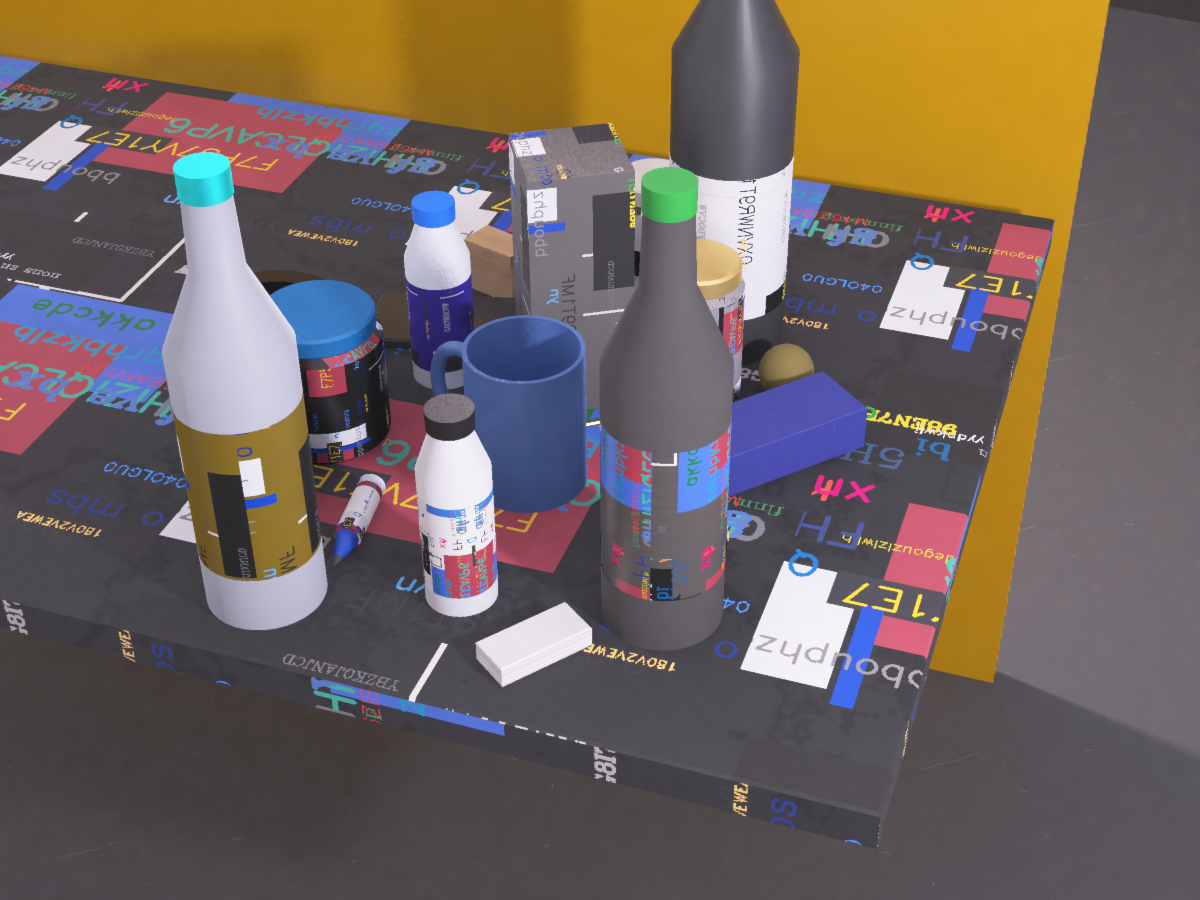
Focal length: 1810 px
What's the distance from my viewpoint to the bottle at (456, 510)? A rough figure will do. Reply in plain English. 108 cm from the camera.
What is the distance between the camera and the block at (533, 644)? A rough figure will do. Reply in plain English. Its depth is about 109 cm.
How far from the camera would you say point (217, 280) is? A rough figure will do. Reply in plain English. Point (217, 280) sits about 99 cm away.
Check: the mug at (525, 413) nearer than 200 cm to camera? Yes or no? Yes.
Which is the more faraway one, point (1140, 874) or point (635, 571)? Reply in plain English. Point (1140, 874) is further.
